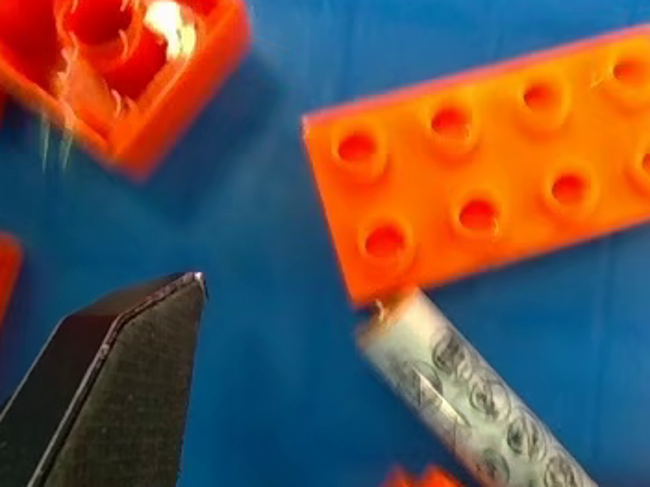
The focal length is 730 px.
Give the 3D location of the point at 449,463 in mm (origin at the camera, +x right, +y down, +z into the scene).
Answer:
(21, 38, 125)

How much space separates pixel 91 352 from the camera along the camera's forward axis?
73mm

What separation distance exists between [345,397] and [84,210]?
55 millimetres

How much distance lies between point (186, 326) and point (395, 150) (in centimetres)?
4.5

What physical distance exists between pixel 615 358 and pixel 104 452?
0.301 feet

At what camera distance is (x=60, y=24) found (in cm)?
10.9

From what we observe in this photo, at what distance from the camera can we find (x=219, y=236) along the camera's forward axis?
12.6cm

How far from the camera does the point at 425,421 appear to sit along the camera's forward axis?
0.13 m

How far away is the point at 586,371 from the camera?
0.13 meters

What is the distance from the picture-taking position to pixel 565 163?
11.7cm

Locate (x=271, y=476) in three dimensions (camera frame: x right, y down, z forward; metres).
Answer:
(-0.009, 0.039, 0.123)

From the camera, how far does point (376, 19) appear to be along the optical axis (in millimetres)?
130

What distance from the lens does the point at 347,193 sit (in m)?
0.12

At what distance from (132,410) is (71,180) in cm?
6.1

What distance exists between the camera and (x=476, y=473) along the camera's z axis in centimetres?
11.6

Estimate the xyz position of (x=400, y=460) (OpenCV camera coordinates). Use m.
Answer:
(0.013, 0.037, 0.125)

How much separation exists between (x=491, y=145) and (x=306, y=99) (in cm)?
3.3
